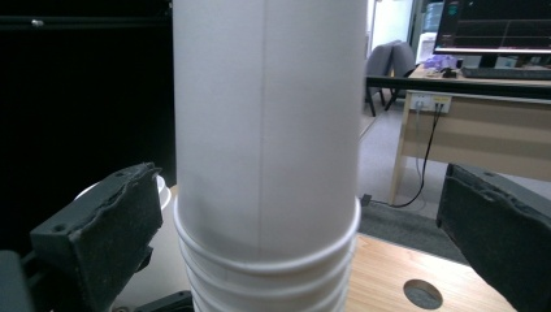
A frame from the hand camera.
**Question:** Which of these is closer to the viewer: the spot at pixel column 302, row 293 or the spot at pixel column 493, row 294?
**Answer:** spot at pixel column 302, row 293

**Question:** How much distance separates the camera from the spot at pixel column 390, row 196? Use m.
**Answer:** 1.66

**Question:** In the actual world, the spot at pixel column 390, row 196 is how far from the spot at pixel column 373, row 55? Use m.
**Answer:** 2.06

